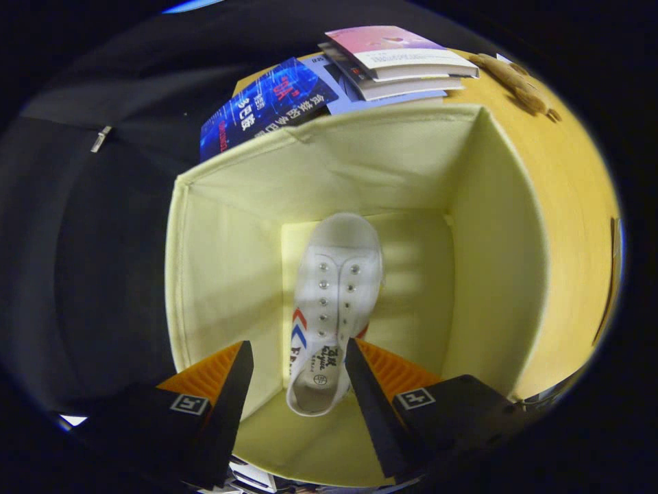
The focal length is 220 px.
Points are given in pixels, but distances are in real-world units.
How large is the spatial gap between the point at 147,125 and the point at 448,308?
0.97m

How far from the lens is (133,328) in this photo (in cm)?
45.8

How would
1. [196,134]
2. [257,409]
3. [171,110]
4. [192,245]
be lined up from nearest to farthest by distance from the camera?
[192,245] → [257,409] → [171,110] → [196,134]

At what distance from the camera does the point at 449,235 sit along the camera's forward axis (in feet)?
0.74

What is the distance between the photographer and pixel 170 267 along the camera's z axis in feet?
0.47

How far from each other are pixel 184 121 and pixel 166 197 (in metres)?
0.33

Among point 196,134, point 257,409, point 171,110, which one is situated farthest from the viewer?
point 196,134

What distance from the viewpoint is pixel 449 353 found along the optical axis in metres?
0.20

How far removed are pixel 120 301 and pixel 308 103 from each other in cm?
75.5

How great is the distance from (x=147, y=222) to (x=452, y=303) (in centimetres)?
81.8

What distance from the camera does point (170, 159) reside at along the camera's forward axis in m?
0.62

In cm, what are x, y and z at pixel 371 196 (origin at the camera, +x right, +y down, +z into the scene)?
(4.1, -5.5, 20.7)

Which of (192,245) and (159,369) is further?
(159,369)

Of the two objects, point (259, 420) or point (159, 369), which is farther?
point (159, 369)

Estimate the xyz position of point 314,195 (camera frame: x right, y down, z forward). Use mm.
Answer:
(-13, -54, 200)

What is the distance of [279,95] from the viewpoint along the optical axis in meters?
0.26

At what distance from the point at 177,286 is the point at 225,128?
34.4 cm

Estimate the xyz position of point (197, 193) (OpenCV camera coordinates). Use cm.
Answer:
(-11.1, -5.5, 16.5)

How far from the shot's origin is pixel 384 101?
0.23 metres

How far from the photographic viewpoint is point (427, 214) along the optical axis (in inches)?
9.23

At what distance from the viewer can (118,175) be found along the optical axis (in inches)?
17.63

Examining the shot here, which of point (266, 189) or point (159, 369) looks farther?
point (159, 369)

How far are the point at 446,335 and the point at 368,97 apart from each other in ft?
1.14
